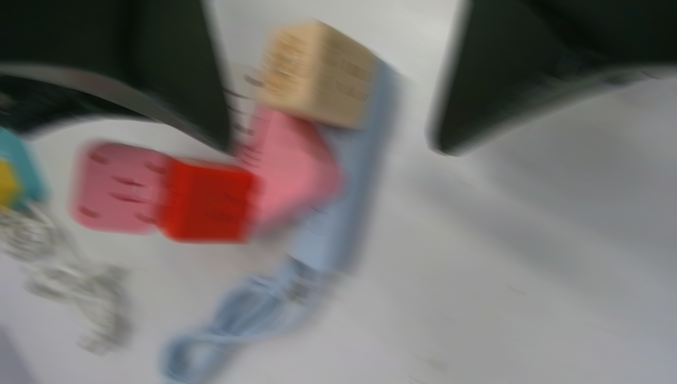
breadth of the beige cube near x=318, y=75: 7.6cm
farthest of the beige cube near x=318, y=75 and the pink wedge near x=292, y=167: The pink wedge
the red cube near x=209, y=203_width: 6.5cm
